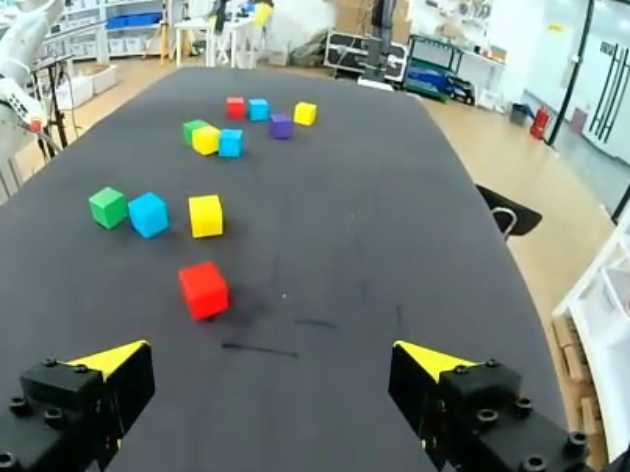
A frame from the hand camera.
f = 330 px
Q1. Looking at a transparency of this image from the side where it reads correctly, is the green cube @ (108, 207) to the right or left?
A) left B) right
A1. A)

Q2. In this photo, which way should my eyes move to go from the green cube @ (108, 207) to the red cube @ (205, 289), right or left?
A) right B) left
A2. A)

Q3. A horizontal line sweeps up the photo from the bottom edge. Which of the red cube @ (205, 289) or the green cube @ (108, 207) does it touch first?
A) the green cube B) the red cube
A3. B)

